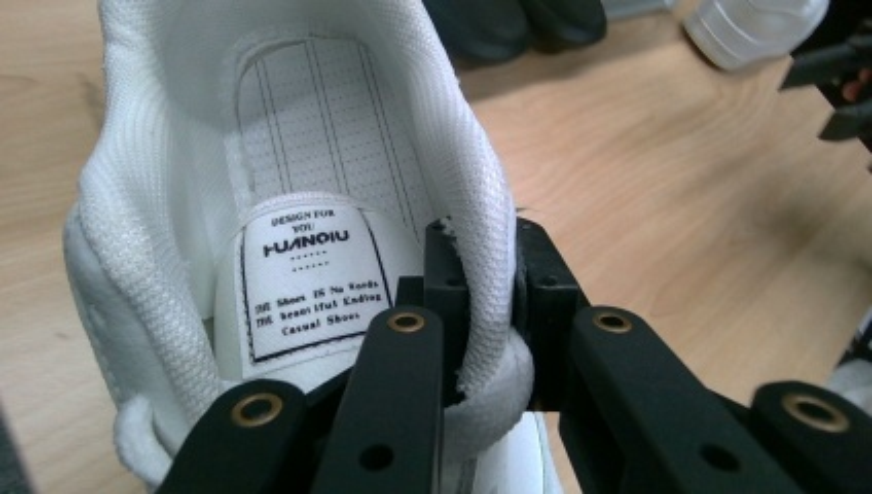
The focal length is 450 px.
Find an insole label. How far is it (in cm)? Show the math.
Position in the image: (315, 289)
Endpoints: (243, 293), (378, 257)
Span in the image = sqrt((378 - 243)**2 + (293 - 257)**2) = 140 px
Physical span ~ 3.5 cm
Depth = focal length * physical span / span in the image = 450 * 3.5 / 140 = 11.2 cm
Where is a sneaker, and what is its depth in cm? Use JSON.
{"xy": [293, 145], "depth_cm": 15.2}
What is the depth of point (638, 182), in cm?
36.0
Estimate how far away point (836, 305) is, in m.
0.399
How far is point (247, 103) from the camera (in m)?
0.153
